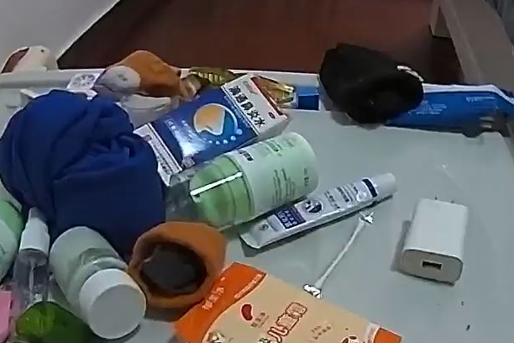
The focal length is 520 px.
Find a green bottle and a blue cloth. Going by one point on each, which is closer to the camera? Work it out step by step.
Green bottle: pixel (259, 177), depth ≈ 32.6 cm
Blue cloth: pixel (73, 159), depth ≈ 28.2 cm
Compare the depths: 28.2 < 32.6
Answer: blue cloth
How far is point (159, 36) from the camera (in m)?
1.450
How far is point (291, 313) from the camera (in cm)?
27.8
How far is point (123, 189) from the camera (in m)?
0.290
